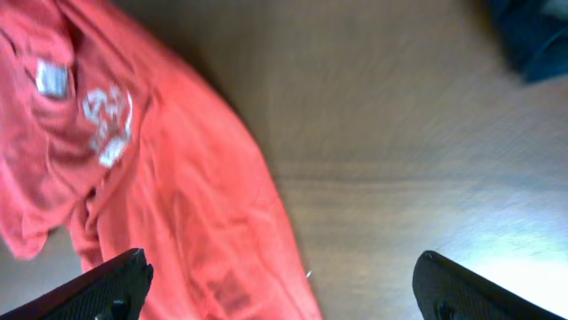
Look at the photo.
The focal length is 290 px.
- how much sideways and how much vertical for the gripper to target the black garment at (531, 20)
In centimetres, please.
- 16.8 centimeters to the right, 7.6 centimeters up
